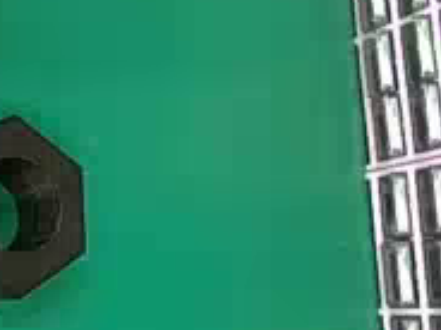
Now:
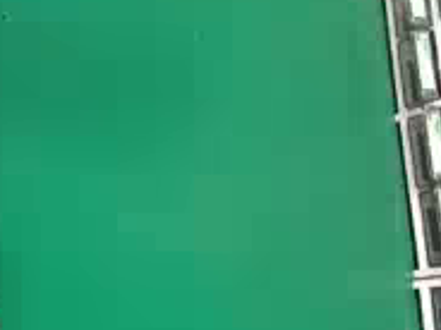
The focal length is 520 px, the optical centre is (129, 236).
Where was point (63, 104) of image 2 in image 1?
[99, 40]
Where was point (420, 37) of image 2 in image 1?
out of view
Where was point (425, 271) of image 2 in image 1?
[374, 165]
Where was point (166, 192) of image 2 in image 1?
[172, 101]
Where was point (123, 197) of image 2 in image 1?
[142, 105]
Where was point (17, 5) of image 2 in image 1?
out of view
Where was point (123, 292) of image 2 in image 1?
[146, 170]
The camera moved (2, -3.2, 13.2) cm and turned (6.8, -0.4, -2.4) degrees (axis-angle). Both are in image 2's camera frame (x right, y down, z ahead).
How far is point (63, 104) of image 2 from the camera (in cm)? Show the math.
In image 1: (99, 40)
Lens distortion: small
Without the rotation = (99, 40) rotated by (-6.8, 0.4, 2.4) degrees = (110, 107)
Parallax in x = 110 − 63 = 47 px
Pixels from centre = 110 − 129 = -19 px
Depth = (focal length × move right − pixels from centre × move ahead) / parallax = (520 × 2 − (-19) × 13.2) / 47 = (1040 − (-250.8)) / 47 = 1290.8 / 47 = 27.5 cm
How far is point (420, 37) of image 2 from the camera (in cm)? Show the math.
In image 1: out of view, so can't triangulate
Depth by eye ≈ 50.4 cm
